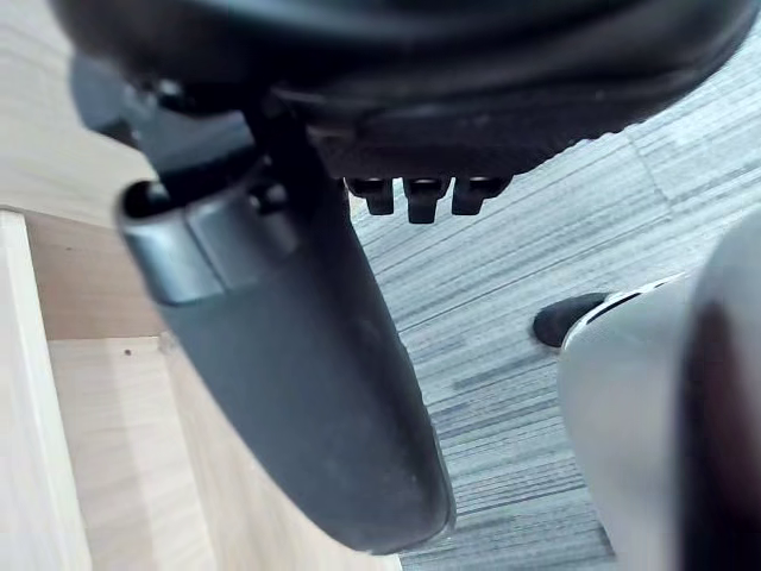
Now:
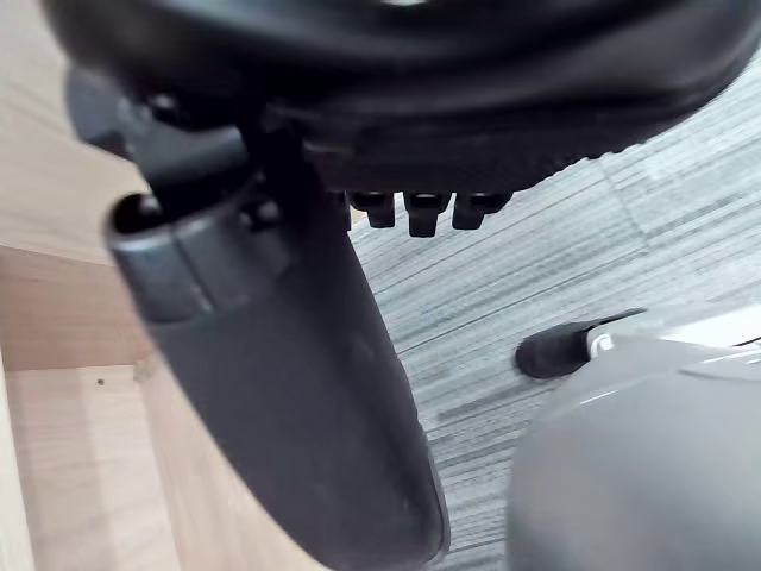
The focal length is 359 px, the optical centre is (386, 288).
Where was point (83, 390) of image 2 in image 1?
[112, 360]
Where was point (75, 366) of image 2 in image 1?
[104, 337]
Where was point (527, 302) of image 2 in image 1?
[545, 272]
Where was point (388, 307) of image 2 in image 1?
[404, 279]
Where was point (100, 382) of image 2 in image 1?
[127, 352]
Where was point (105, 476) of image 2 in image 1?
[135, 440]
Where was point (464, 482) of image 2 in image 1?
[478, 447]
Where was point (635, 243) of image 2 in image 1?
[659, 209]
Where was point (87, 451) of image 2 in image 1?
[118, 417]
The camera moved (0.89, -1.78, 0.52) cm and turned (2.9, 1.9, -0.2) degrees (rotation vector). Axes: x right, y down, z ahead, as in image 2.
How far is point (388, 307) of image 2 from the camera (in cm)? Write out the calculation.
Same point in image 1: (404, 279)
Lens distortion: small
Without the rotation = (404, 279) rotated by (-2.9, -1.9, 0.2) degrees = (392, 297)
Parallax in y = 297 − 307 = -10 px
Pixels from centre = 297 − 288 = 9 px
Depth = (focal length × move down − pixels from centre × move ahead) / parallax = (359 × (-1.78) − 9 × 0.52) / (-10) = (-639.02 − 4.68) / (-10) = -643.7 / (-10) = 64.4 cm
